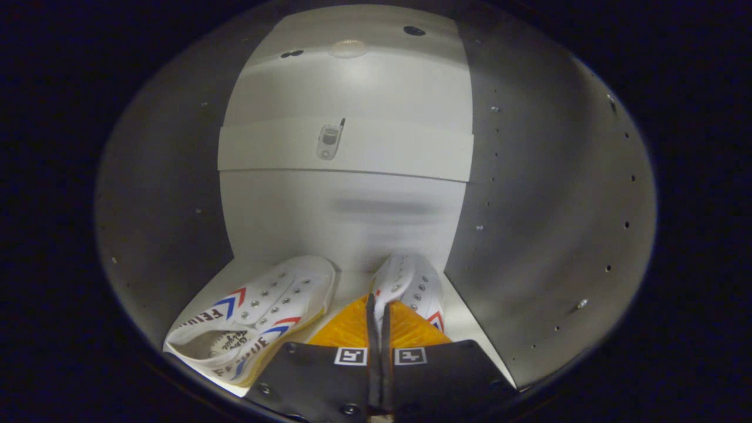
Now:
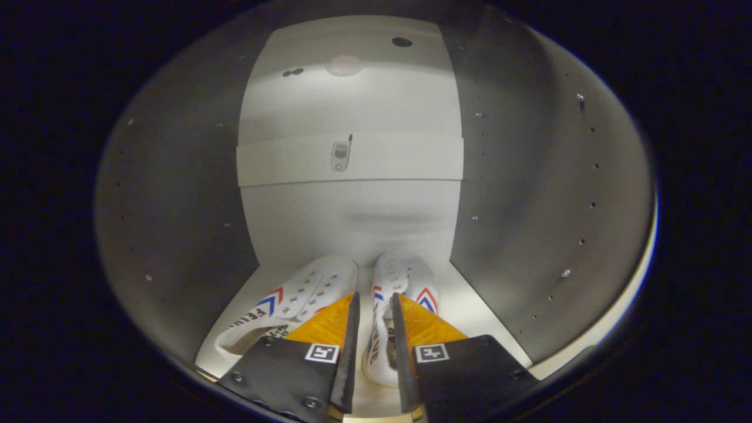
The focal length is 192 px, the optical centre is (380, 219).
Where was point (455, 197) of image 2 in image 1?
[456, 201]
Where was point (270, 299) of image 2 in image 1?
[230, 300]
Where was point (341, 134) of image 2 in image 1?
[333, 117]
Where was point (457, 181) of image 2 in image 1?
[462, 182]
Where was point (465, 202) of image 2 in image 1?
[468, 208]
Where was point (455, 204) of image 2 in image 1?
[456, 209]
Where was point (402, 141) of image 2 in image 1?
[403, 131]
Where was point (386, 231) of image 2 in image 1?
[373, 233]
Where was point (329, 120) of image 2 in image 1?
[323, 102]
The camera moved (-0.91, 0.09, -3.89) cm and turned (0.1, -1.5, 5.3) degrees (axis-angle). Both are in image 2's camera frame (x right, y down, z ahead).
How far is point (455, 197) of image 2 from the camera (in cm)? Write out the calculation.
In image 1: (456, 201)
Lens distortion: small
Without the rotation = (456, 201) rotated by (-0.1, 1.5, -5.3) degrees = (460, 194)
Parallax in x = 460 − 455 = 5 px, too small to triangulate
Depth ≈ 28.2 cm
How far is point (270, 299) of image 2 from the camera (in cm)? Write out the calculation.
In image 1: (230, 300)
Lens distortion: too large to triangulate
Depth ≈ 16.7 cm
